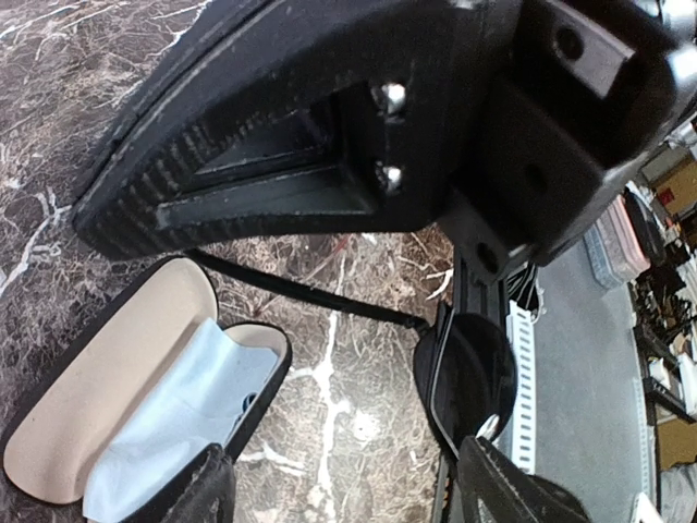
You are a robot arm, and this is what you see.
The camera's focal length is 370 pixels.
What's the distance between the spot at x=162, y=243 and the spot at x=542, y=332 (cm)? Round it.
44 centimeters

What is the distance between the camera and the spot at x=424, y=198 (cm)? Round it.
8 centimeters

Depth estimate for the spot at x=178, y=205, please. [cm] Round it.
7 centimeters

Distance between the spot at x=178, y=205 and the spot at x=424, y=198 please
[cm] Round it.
5 centimeters

